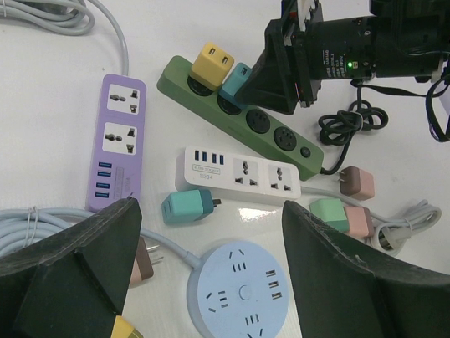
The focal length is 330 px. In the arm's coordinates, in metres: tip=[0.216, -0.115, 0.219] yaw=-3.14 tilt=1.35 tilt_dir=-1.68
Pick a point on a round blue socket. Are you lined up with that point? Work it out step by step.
Round blue socket: pixel (237, 291)
Where the gripper would land if it went straight down: (125, 265)
Offset right in the picture ~ 0.111 m
Offset up in the picture ~ -0.021 m
Picture right, in the arm's axes = (cos(yaw), sin(yaw)) = (cos(-3.14), sin(-3.14)) = (-1.000, -0.002)
Picture up, in the arm's axes = (-sin(yaw), cos(yaw)) = (0.002, -1.000)
Move = offset right * picture right + offset up * picture up = 0.111 * (-1.000, -0.002) + (-0.021) * (0.002, -1.000) = (-0.111, 0.021) m
New position = tip + move = (0.216, -0.115) + (-0.111, 0.021) = (0.105, -0.094) m
Length of the move = sqrt((-0.111)**2 + 0.021**2) = 0.113 m
Lined up (within 0.02 m)? 0.113 >= 0.02, so no
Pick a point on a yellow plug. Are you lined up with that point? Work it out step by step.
Yellow plug: pixel (213, 63)
Where the gripper would land if it went straight down: (125, 265)
Offset right in the picture ~ 0.057 m
Offset up in the picture ~ 0.222 m
Picture right, in the arm's axes = (cos(yaw), sin(yaw)) = (cos(-3.14), sin(-3.14)) = (-1.000, -0.002)
Picture up, in the arm's axes = (-sin(yaw), cos(yaw)) = (0.002, -1.000)
Move = offset right * picture right + offset up * picture up = 0.057 * (-1.000, -0.002) + 0.222 * (0.002, -1.000) = (-0.057, -0.222) m
New position = tip + move = (0.216, -0.115) + (-0.057, -0.222) = (0.159, -0.337) m
Length of the move = sqrt((-0.057)**2 + (-0.222)**2) = 0.229 m
Lined up (within 0.02 m)? 0.229 >= 0.02, so no
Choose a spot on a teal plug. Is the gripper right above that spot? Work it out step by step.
Teal plug: pixel (329, 211)
Where the gripper would land if it went straight down: (125, 265)
Offset right in the picture ~ 0.250 m
Offset up in the picture ~ 0.085 m
Picture right, in the arm's axes = (cos(yaw), sin(yaw)) = (cos(-3.14), sin(-3.14)) = (-1.000, -0.002)
Picture up, in the arm's axes = (-sin(yaw), cos(yaw)) = (0.002, -1.000)
Move = offset right * picture right + offset up * picture up = 0.250 * (-1.000, -0.002) + 0.085 * (0.002, -1.000) = (-0.250, -0.086) m
New position = tip + move = (0.216, -0.115) + (-0.250, -0.086) = (-0.034, -0.201) m
Length of the move = sqrt((-0.250)**2 + (-0.086)**2) = 0.264 m
Lined up (within 0.02 m)? 0.264 >= 0.02, so no
